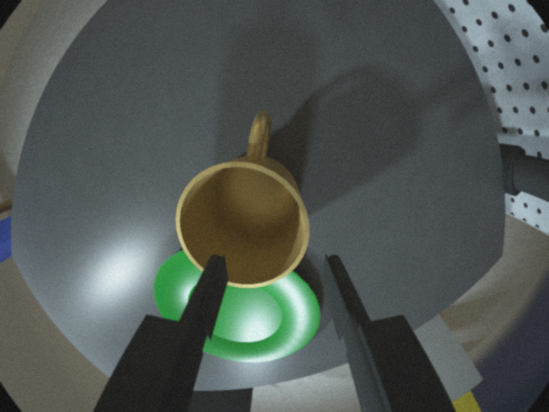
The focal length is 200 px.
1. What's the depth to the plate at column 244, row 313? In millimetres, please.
251 millimeters.
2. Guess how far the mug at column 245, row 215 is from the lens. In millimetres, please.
209 millimeters.
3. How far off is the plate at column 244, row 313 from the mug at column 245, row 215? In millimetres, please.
145 millimeters.
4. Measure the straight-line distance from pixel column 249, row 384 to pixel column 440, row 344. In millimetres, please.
1720 millimeters.
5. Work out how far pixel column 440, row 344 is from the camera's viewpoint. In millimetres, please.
980 millimeters.
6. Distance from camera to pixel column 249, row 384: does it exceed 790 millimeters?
No.
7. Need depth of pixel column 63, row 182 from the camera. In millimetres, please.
210 millimeters.
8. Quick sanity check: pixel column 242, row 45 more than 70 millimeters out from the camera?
Yes.
